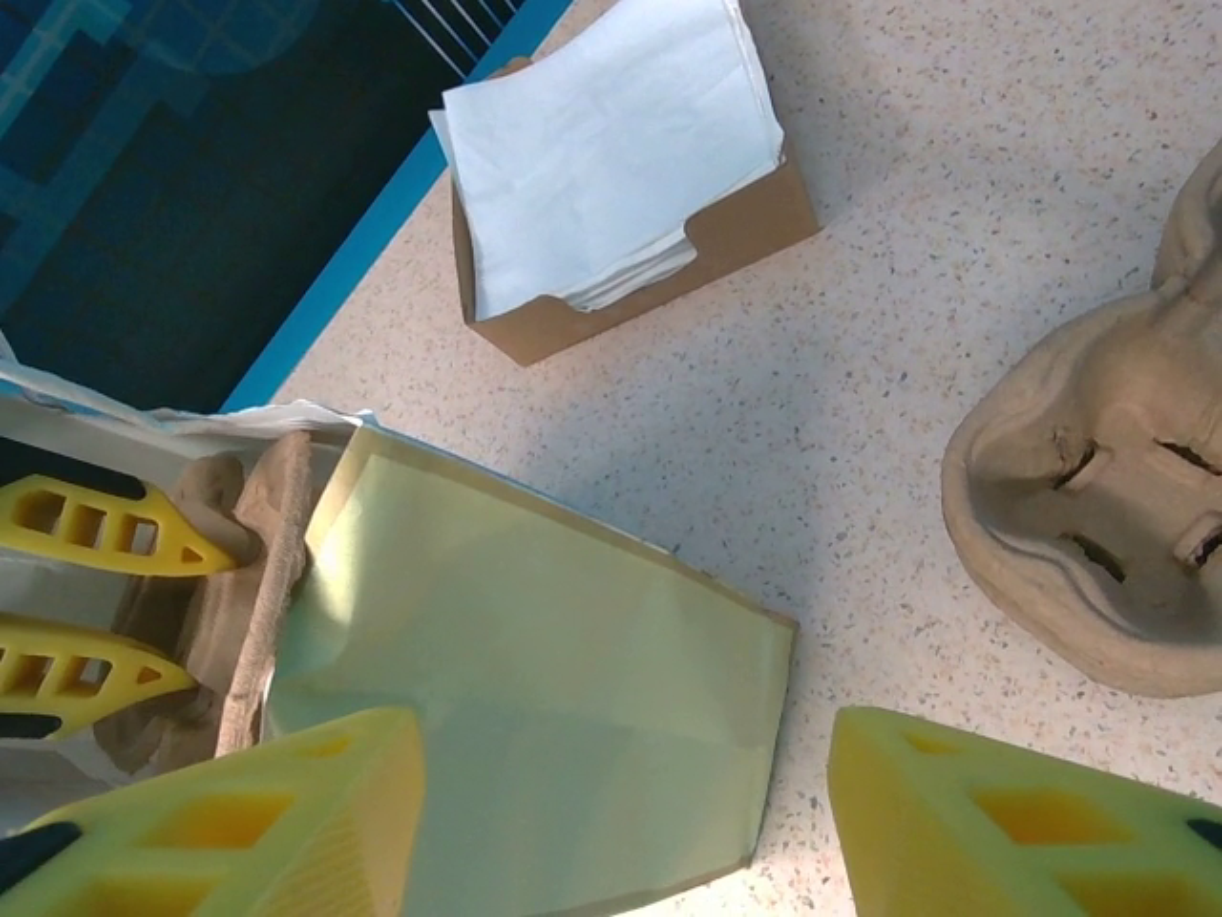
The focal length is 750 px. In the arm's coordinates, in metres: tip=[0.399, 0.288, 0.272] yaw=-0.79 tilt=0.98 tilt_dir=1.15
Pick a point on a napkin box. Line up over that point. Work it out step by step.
Napkin box: at (766, 218)
Going straight down, the gripper lands at: (928, 780)
Gap right in the picture ≈ -0.031 m
Gap up in the picture ≈ 0.277 m
Picture right, in the arm's axes = (cos(yaw), sin(yaw)) = (cos(-0.79), sin(-0.79)) = (0.704, -0.710)
Picture up, in the arm's axes = (-sin(yaw), cos(yaw)) = (0.710, 0.704)
Move = gap right × picture right + gap up × picture up = -0.031 × (0.704, -0.710) + 0.277 × (0.710, 0.704) = (0.175, 0.217) m
Goal = tip + move = (0.399, 0.288) + (0.175, 0.217) = (0.574, 0.505) m
Length of the move = √(0.175² + 0.217²) = 0.279 m
Lined up before moving (within 0.02 m)? 0.279 ≥ 0.02, so no
